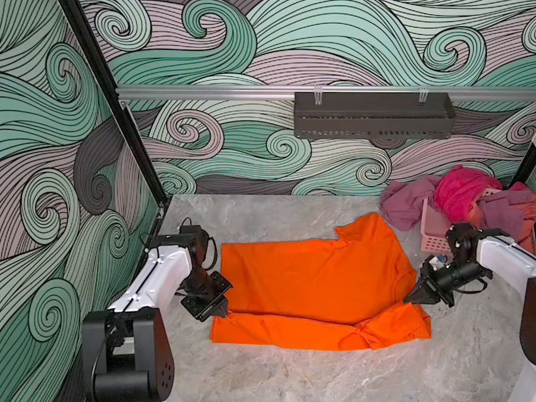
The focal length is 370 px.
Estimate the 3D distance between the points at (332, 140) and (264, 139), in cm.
20.5
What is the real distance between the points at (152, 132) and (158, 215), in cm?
29.7
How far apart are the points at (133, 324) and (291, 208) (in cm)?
78.7
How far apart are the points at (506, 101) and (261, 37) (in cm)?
67.9
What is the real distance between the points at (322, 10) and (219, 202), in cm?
66.6
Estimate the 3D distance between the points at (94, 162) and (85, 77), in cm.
20.1
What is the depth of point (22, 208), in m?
0.694
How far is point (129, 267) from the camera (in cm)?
108.2
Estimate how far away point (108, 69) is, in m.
0.928
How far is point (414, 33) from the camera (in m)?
0.869
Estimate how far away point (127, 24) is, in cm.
85.4
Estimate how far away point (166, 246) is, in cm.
63.6
